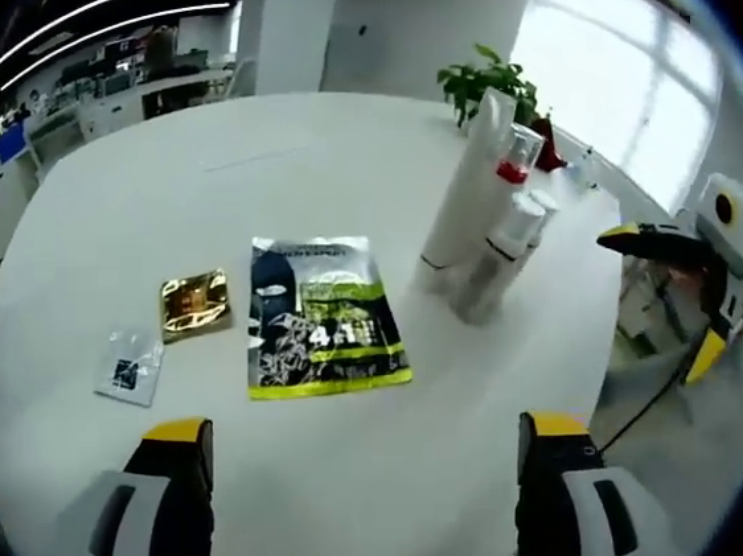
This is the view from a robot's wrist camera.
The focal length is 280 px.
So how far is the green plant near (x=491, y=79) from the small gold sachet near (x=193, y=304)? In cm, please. A string stretched from the green plant near (x=491, y=79) to the small gold sachet near (x=193, y=304) would measure 97.9 cm.
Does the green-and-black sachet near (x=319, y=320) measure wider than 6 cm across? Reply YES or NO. YES
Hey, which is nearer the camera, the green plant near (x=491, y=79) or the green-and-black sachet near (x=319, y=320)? When the green plant near (x=491, y=79) and the green-and-black sachet near (x=319, y=320) are compared by distance to the camera, the closer is the green-and-black sachet.
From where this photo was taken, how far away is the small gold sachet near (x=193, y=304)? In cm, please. The depth of the small gold sachet near (x=193, y=304) is 21.0 cm.
